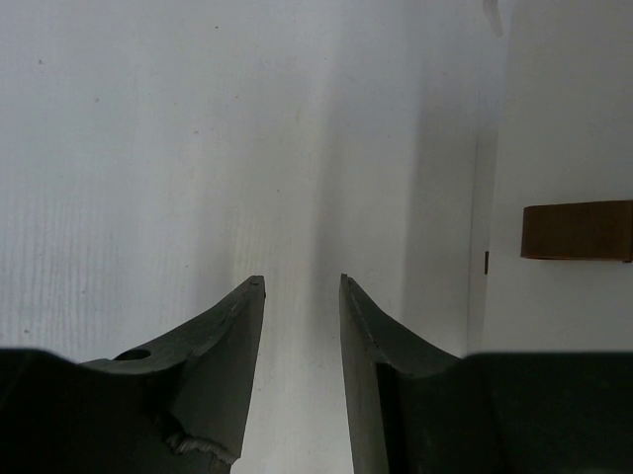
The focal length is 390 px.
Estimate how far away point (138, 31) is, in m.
0.266
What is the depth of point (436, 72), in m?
0.353
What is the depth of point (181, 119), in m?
0.274
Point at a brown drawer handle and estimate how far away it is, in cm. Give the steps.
Pixel: (578, 230)
Endpoints: (576, 203), (576, 260)
Apparent span = 260 - 203 = 57 px
True span: about 2.0 cm
Distance from the camera = focal length * true span / apparent span = 390 * 2.0 / 57 = 13.7 cm
